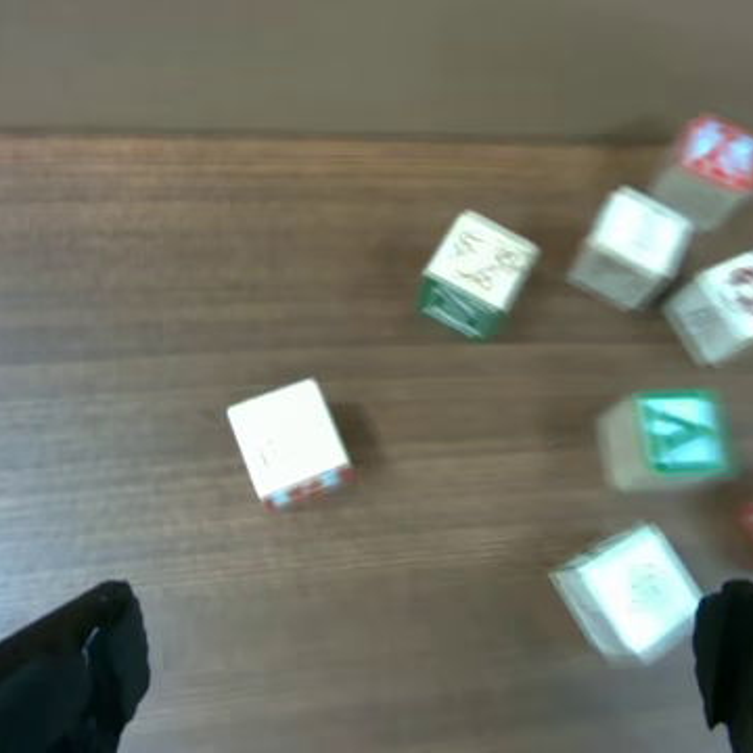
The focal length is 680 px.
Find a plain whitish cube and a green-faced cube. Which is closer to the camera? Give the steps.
Plain whitish cube: pixel (628, 588), depth ≈ 21.0 cm
Green-faced cube: pixel (480, 268), depth ≈ 23.9 cm
Comparison: 21.0 < 23.9
Closer: plain whitish cube
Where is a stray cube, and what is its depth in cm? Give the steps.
Position in the image: (289, 440)
Endpoints: (246, 460), (336, 427)
Apparent size = √((336 − 246)² + (460 − 427)²) = 96 px
Real size ≈ 2.9 cm
Depth = focal length × real size ÷ apparent size = 680 × 2.9 ÷ 96 = 20.5 cm
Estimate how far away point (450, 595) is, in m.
0.23
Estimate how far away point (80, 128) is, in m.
0.27
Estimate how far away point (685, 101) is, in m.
0.29
